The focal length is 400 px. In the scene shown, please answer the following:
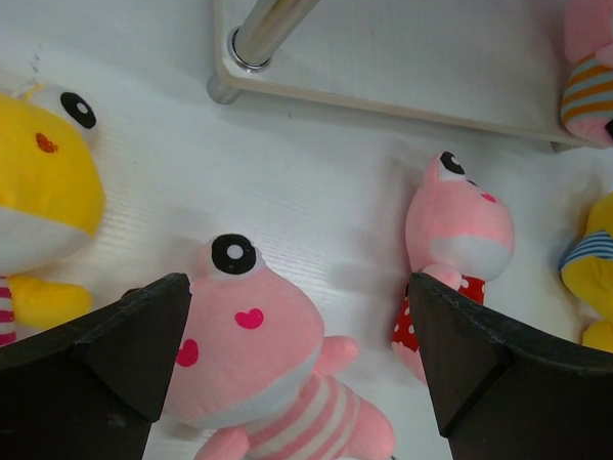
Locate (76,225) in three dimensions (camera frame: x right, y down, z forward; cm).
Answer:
(-12.2, -0.2, 21.3)

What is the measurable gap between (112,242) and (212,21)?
189mm

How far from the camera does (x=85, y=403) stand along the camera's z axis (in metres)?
0.08

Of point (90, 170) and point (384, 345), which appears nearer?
point (90, 170)

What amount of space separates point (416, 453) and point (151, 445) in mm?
246

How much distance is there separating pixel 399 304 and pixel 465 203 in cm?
11.6

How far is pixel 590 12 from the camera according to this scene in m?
0.38

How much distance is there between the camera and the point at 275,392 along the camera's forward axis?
0.780 feet

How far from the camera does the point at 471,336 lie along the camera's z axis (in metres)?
0.09

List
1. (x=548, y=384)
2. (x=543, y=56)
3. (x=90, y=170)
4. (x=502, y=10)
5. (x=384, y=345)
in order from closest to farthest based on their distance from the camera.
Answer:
(x=548, y=384) → (x=90, y=170) → (x=384, y=345) → (x=502, y=10) → (x=543, y=56)

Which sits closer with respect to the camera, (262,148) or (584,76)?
(262,148)

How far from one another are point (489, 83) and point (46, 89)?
0.36 m

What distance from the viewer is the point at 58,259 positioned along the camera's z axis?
21.8 cm

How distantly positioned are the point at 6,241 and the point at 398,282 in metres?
0.31

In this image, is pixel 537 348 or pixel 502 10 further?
pixel 502 10

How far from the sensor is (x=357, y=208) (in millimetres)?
370

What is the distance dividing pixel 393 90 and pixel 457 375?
0.26 m

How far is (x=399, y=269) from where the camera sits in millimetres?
387

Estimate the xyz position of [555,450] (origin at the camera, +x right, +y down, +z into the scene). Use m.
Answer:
(0.041, 0.036, 0.064)

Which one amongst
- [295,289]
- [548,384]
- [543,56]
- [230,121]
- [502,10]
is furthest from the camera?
[543,56]

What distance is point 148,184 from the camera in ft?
0.94

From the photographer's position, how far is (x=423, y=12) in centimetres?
34.2

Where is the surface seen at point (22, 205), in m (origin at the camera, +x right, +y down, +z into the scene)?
(-0.134, -0.012, 0.189)
